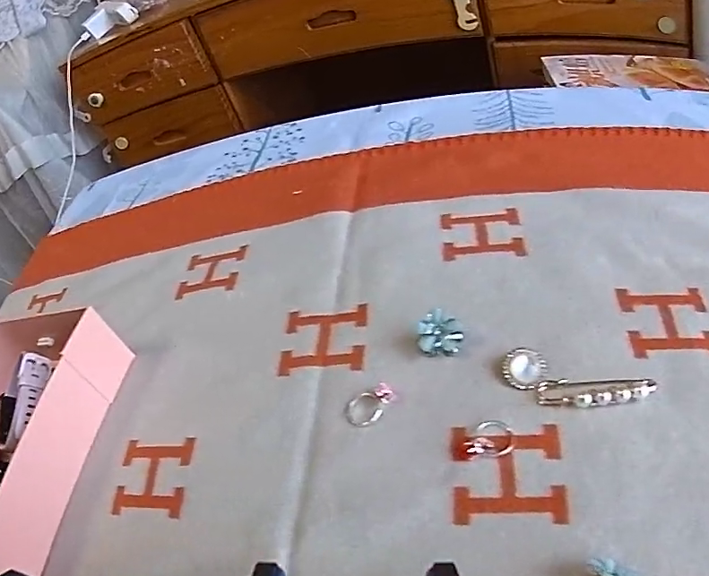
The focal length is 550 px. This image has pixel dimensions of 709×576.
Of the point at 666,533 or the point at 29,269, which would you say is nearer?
the point at 666,533

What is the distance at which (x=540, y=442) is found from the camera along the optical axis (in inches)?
8.26

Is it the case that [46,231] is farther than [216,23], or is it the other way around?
[46,231]

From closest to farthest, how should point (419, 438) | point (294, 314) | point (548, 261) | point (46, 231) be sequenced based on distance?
point (419, 438) < point (548, 261) < point (294, 314) < point (46, 231)

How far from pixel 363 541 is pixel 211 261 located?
23.0cm

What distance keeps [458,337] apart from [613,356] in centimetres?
7.4

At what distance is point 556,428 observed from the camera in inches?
8.35

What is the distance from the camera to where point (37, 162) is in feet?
3.580

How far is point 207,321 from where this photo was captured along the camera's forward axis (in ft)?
1.062

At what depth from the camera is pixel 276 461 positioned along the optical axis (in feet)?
0.783

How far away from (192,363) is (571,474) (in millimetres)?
210

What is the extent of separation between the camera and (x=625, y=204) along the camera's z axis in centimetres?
29.9

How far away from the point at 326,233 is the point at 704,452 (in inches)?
9.82

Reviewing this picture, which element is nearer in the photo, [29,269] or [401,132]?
[401,132]

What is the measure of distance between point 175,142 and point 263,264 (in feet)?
2.990

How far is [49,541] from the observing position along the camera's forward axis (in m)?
0.239

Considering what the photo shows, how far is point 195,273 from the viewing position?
36.4 cm

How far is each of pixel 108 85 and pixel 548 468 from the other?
1.140 meters

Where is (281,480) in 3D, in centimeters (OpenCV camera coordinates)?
(-3.3, 8.4, 23.0)

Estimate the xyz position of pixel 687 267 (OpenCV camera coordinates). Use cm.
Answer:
(17.5, -2.1, 25.4)

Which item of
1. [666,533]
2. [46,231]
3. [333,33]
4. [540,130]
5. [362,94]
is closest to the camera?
[666,533]

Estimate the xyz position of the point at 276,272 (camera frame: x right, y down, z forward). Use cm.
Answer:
(-4.7, -1.0, 33.5)

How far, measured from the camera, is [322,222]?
35.9 cm
